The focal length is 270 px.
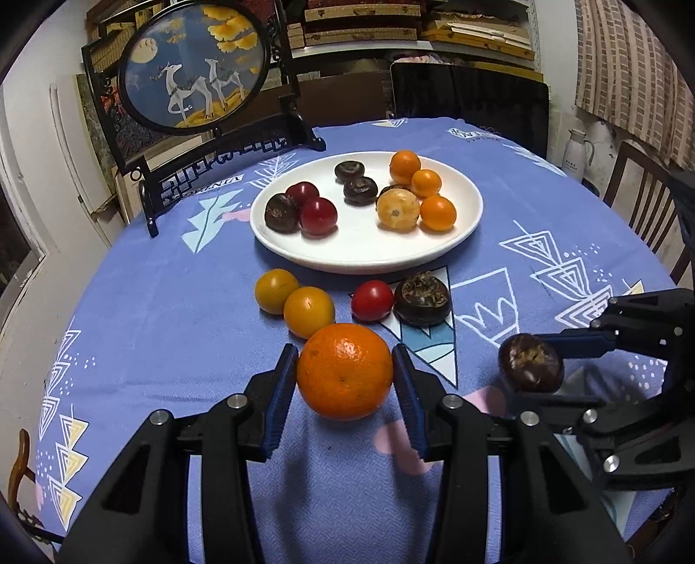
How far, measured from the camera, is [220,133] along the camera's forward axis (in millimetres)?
420

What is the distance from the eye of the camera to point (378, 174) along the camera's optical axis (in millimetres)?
359

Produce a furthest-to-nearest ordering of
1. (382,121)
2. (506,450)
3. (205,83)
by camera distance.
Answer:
(382,121) → (205,83) → (506,450)

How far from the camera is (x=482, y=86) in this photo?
0.91 m

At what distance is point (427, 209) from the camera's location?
24.1 cm

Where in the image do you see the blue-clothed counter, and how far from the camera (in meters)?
(173, 330), 0.216 meters

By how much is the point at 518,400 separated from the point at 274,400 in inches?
4.63

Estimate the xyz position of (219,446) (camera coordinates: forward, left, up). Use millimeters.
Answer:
(56, 33, -43)

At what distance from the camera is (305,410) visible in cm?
15.6

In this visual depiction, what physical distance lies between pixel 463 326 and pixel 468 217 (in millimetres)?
120

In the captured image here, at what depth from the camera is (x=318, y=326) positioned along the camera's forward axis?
176mm

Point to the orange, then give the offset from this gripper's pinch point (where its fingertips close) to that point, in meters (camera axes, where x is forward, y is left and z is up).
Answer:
(344, 372), offset (-0.028, -0.001, 0.000)

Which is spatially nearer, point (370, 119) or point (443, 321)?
point (443, 321)

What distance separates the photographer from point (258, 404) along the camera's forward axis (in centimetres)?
7.8

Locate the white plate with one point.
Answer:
(361, 255)

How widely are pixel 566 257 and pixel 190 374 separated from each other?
0.38 m

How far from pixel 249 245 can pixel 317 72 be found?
117.3cm

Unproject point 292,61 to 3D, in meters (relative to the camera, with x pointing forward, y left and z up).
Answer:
(0.413, 0.110, 0.477)

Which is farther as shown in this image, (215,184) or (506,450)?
(215,184)

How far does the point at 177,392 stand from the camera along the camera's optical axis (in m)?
0.17
